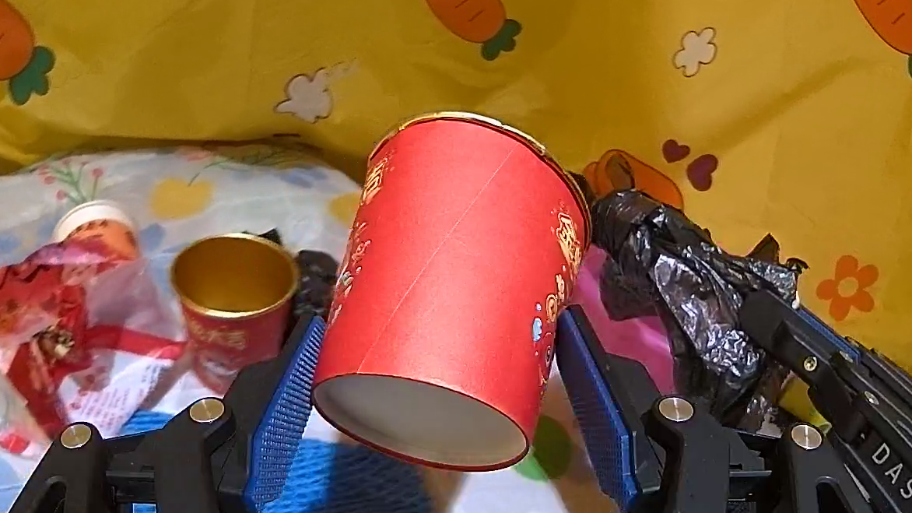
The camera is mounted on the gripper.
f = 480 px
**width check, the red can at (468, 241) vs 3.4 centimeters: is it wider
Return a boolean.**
True

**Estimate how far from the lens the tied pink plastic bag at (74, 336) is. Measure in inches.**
7.4

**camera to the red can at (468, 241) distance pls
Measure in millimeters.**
109

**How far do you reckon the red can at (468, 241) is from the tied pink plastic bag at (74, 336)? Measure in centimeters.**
22.5

